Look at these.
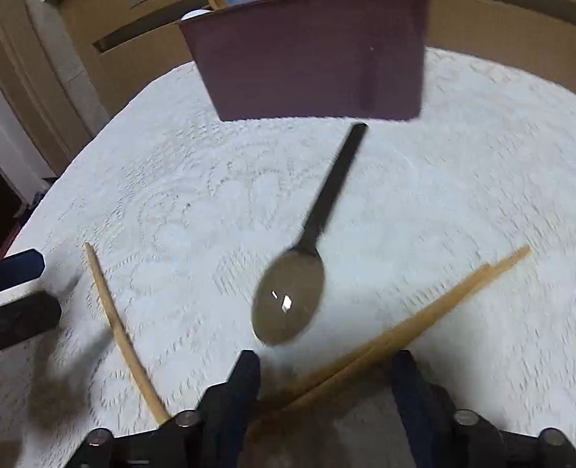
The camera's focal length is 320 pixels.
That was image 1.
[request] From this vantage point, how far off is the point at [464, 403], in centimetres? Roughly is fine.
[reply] 9
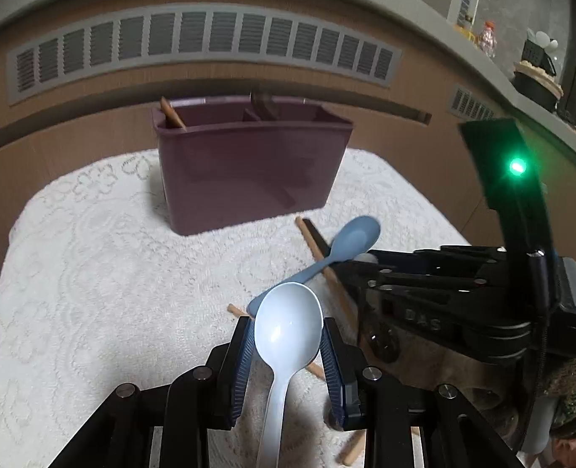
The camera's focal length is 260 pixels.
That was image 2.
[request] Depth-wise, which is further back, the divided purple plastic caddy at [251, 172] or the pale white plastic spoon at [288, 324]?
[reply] divided purple plastic caddy
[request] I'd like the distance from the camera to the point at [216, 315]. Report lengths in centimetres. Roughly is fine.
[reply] 17
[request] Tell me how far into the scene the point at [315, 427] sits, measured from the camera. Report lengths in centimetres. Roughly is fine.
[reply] 13
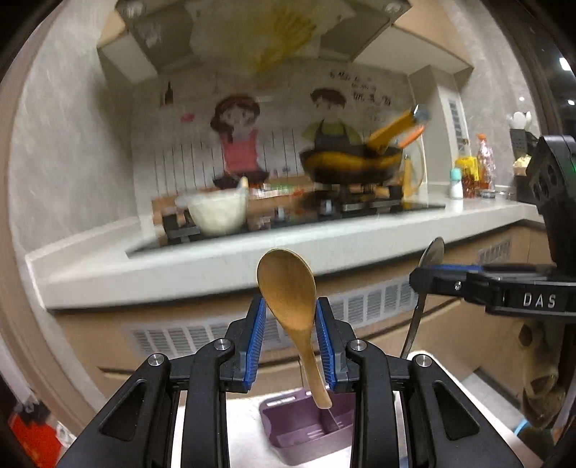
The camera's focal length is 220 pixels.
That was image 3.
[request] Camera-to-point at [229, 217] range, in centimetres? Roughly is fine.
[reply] 35
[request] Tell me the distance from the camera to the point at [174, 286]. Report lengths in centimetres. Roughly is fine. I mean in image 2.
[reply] 19
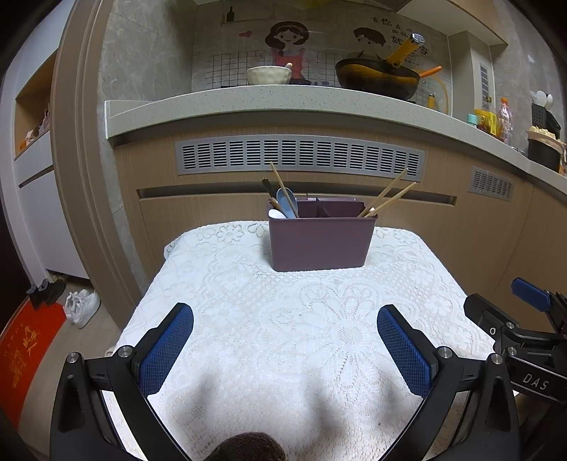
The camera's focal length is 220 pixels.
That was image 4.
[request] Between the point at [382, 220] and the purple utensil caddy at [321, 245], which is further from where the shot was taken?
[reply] point at [382, 220]
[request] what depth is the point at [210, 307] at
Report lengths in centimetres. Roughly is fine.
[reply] 30
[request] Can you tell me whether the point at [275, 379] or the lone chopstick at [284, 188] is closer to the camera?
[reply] point at [275, 379]
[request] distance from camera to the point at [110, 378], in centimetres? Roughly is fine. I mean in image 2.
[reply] 12
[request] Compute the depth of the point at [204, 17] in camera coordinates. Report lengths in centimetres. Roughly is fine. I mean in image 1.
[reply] 18
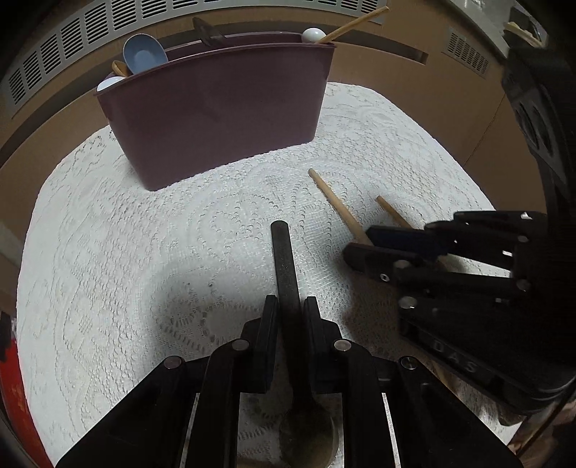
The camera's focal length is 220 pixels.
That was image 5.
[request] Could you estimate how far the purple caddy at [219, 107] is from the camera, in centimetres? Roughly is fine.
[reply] 13
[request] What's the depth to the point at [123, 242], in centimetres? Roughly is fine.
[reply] 14
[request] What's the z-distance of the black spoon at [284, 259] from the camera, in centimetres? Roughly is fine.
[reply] 14
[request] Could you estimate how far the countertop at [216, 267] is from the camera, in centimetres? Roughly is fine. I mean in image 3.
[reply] 26
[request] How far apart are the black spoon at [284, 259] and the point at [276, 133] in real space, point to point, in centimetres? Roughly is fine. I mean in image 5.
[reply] 12
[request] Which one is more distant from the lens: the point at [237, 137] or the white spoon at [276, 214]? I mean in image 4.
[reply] point at [237, 137]
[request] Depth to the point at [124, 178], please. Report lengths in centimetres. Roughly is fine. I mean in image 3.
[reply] 63
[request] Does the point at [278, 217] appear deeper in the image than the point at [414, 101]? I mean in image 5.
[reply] no
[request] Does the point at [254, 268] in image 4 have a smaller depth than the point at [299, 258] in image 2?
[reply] no
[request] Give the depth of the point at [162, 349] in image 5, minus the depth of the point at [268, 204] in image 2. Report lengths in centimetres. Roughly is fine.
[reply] -15
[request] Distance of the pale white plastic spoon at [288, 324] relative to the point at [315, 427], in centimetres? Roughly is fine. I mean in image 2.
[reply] 8
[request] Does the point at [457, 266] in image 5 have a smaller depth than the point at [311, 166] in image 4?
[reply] yes
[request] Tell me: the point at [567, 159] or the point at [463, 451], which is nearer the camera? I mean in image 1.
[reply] point at [463, 451]
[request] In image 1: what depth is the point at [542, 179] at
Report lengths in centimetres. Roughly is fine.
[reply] 15
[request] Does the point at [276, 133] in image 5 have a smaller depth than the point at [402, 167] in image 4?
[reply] yes
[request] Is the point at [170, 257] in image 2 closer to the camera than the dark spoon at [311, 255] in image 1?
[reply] no
